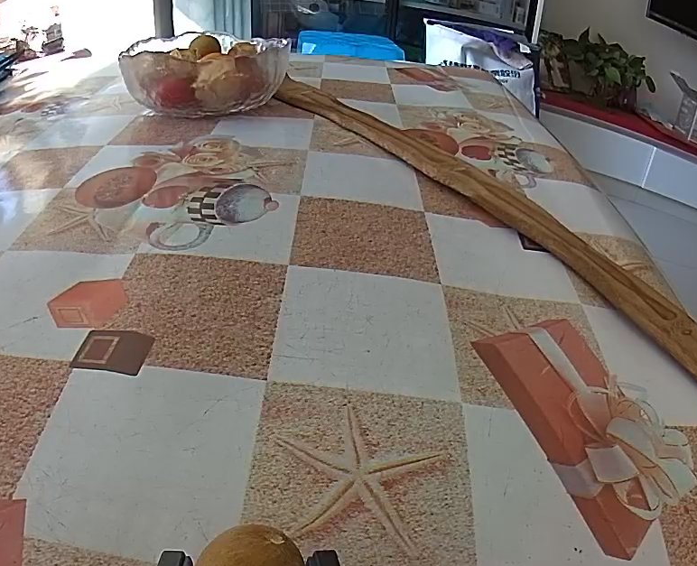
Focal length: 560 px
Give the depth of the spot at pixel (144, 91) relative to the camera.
35.9 centimeters.
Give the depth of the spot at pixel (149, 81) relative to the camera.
35.2 centimeters.
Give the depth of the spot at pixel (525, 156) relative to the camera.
36.6 centimeters.
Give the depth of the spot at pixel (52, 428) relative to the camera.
14.2 centimeters.
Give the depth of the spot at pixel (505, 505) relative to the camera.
14.2 centimeters.
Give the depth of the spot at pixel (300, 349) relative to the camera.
18.2 centimeters.
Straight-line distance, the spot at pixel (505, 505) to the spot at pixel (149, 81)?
34.0 centimeters.
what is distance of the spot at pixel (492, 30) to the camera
158.2 centimeters.
